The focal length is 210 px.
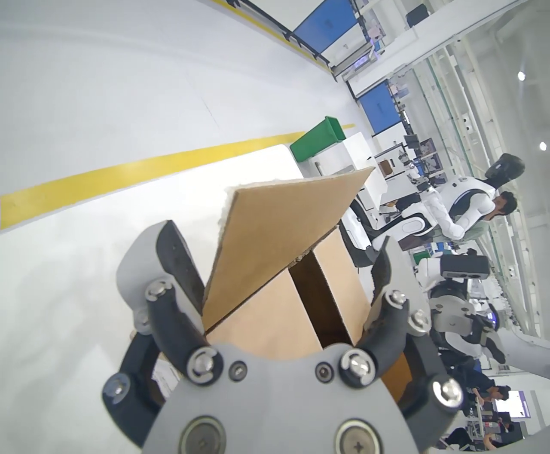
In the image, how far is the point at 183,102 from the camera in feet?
4.020

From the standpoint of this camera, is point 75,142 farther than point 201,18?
No

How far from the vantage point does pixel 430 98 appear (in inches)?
194.48

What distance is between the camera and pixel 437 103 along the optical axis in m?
4.913

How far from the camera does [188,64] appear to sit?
1.355 metres

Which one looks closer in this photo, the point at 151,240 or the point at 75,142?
the point at 151,240

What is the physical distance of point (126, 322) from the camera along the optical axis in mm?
235

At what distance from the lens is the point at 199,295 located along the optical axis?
0.103 metres

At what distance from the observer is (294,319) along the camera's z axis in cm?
20.7

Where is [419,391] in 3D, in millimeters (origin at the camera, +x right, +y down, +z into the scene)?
(46, 55, 64)

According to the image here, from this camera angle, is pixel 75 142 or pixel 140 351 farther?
pixel 75 142

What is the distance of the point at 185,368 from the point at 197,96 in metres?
1.647

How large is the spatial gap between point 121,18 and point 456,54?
656.5cm

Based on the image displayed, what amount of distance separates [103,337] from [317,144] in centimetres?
194.2

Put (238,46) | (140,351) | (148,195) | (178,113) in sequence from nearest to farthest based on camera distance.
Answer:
(140,351)
(148,195)
(178,113)
(238,46)

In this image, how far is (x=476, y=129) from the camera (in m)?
4.678

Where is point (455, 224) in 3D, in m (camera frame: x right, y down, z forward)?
(1.239, -0.016, 1.413)

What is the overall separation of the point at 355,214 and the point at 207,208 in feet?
5.935

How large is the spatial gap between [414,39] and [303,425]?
633.8 centimetres

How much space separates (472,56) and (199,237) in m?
7.036

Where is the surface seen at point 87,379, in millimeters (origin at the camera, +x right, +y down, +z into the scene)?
(-200, 157, 193)

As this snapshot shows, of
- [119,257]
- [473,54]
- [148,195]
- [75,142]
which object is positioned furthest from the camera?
[473,54]

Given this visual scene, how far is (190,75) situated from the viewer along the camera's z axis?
133.9 centimetres
